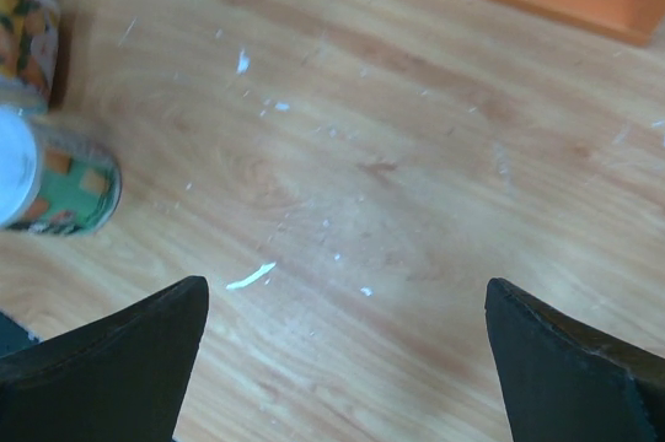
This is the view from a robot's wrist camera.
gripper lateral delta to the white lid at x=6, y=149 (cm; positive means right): -18.6
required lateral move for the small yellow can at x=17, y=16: left
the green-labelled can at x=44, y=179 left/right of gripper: left
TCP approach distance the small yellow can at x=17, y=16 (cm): 20.9
